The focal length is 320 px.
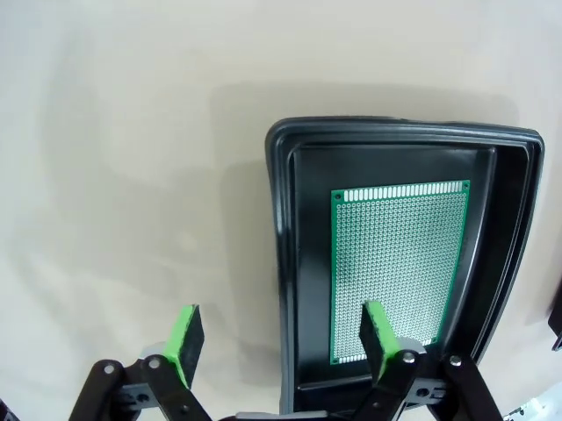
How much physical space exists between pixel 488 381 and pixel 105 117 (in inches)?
14.90

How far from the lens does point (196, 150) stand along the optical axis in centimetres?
13.6

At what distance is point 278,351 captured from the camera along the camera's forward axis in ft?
0.613

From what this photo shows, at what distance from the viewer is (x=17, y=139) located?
0.122 m

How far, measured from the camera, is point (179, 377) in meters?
0.100

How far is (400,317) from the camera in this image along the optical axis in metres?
0.184

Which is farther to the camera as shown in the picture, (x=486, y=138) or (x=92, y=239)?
(x=92, y=239)

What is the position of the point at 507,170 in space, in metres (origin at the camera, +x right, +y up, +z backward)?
(0.122, 0.024, -0.139)

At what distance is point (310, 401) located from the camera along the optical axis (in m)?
0.190

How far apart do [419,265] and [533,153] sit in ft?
0.296

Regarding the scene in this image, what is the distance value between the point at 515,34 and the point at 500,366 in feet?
0.940

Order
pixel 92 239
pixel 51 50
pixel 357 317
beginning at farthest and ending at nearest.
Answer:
pixel 357 317 > pixel 92 239 > pixel 51 50

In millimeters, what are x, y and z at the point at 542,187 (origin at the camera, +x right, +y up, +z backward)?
(175, 18, -160)

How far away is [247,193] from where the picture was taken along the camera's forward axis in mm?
146

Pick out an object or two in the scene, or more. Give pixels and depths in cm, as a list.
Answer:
- ESD tray [395,132]: 11.0 cm

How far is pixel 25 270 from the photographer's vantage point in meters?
0.152

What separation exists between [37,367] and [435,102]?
13.40 inches

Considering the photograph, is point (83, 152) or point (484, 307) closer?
point (83, 152)
